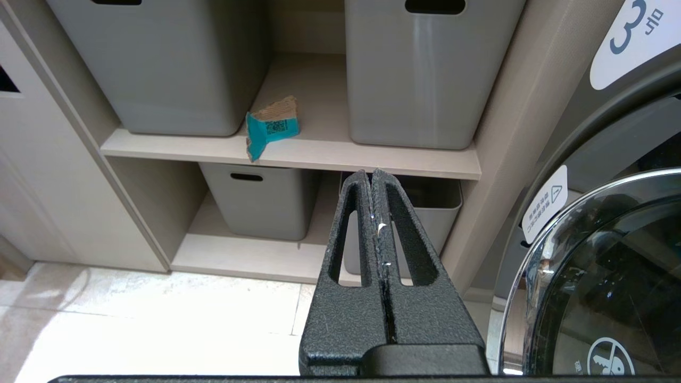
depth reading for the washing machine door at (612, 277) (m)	0.285
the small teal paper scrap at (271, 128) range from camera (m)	0.662
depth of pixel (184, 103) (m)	0.625
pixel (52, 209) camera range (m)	0.797
